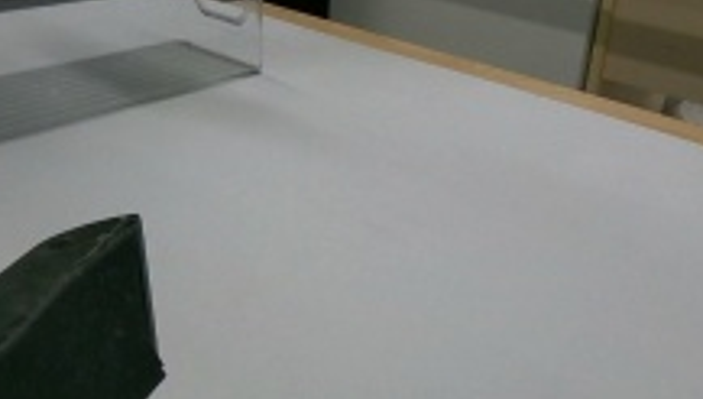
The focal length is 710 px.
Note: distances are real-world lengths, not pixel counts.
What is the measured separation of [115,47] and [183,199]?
0.413 ft

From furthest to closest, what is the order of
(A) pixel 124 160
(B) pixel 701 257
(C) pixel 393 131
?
1. (C) pixel 393 131
2. (A) pixel 124 160
3. (B) pixel 701 257

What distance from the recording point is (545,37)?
1562 millimetres

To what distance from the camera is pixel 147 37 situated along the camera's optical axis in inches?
16.43

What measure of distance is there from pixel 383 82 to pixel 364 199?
171 mm

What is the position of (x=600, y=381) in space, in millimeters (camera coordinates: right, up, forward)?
(84, -61, 229)

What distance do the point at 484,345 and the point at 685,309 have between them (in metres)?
0.087

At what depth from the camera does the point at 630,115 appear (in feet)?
1.700

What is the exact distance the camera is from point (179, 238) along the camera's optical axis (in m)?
0.300

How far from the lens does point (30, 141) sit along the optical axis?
1.239 ft

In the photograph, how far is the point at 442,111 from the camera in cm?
44.1

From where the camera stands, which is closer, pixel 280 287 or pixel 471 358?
pixel 471 358

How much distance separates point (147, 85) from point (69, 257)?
0.367 m

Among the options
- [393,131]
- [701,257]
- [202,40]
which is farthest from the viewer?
[202,40]

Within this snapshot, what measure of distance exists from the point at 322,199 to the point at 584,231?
122 millimetres

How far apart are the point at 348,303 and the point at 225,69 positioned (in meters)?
0.254

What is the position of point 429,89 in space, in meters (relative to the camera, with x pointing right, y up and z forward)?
(0.054, 0.075, 0.476)

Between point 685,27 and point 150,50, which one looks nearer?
point 150,50

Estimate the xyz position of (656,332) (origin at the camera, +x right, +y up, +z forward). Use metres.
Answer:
(0.113, -0.049, 0.252)

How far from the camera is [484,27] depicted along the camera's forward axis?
1658 millimetres

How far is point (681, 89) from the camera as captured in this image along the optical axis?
1.439 m

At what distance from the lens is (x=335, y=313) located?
258 mm
